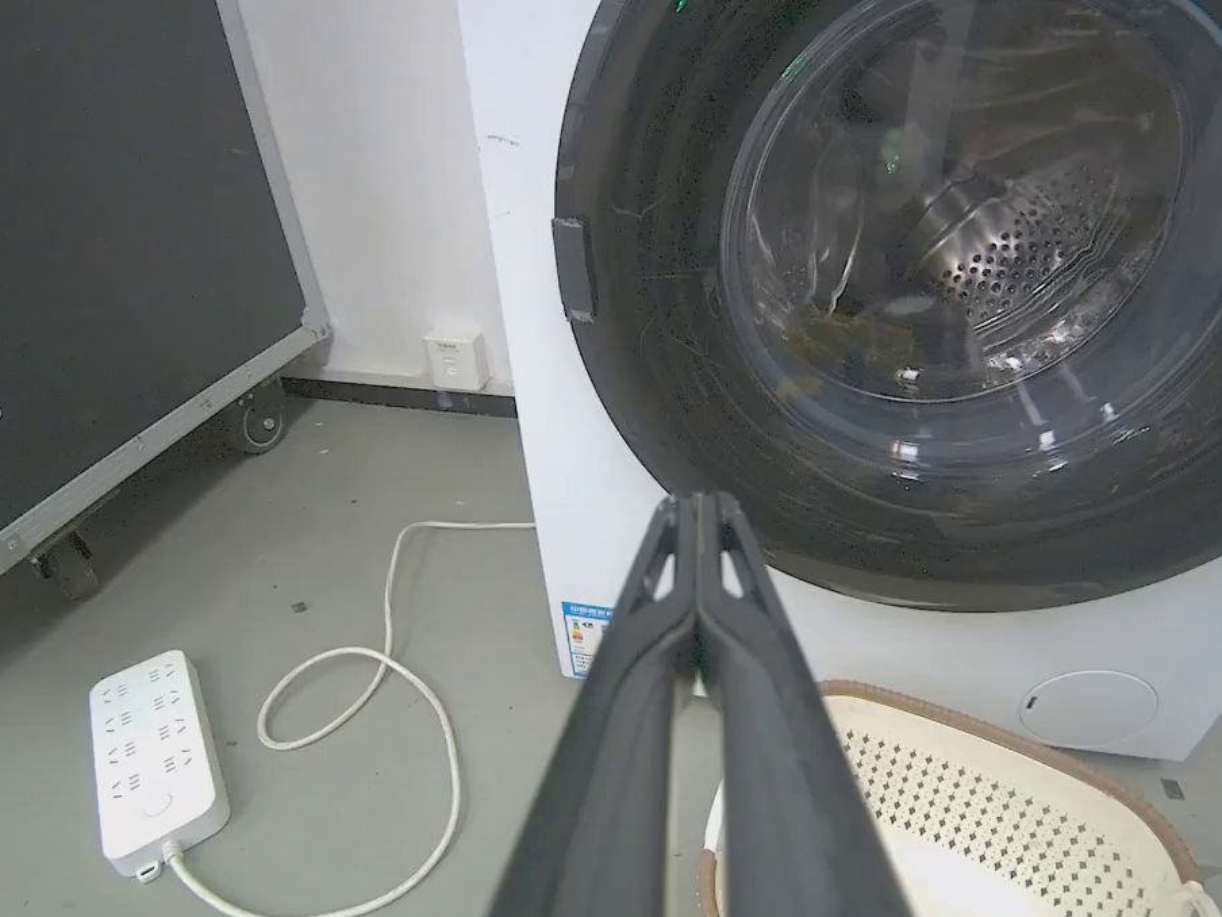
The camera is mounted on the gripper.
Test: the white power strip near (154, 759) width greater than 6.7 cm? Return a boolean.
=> True
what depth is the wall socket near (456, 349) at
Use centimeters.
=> 113 cm.
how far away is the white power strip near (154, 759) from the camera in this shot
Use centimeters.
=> 61 cm.
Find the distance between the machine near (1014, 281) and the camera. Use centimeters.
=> 43 cm.
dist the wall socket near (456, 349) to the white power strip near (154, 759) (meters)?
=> 0.72 m.
